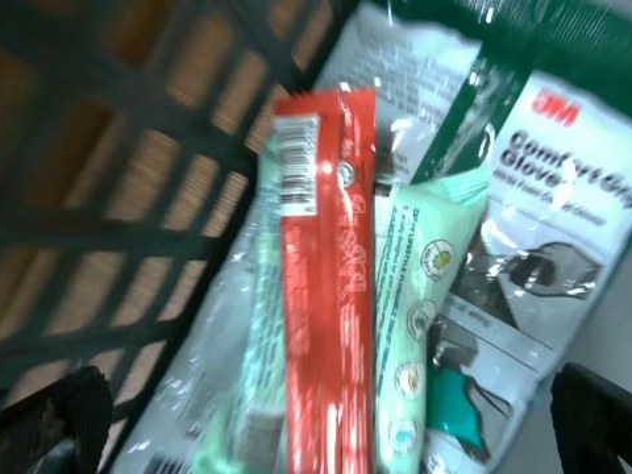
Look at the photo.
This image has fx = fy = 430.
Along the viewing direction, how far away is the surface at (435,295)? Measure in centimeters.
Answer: 14cm
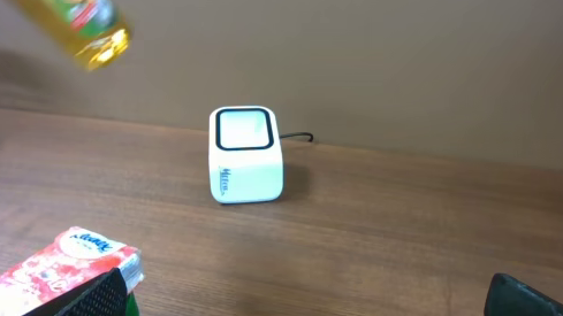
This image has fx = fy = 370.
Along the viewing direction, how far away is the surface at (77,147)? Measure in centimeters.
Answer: 62cm
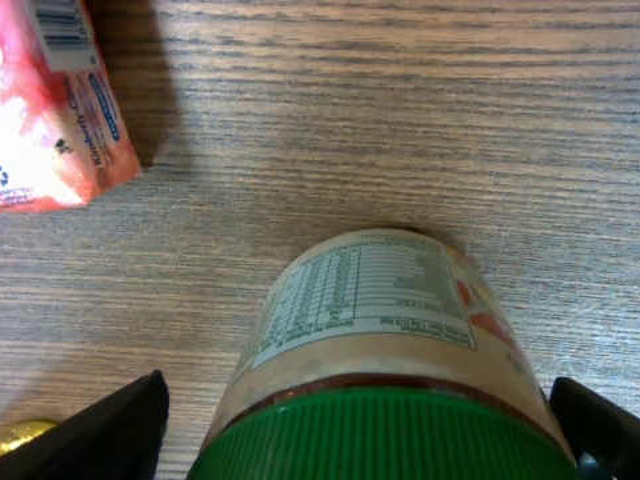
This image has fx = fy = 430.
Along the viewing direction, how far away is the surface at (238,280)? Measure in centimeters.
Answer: 13cm
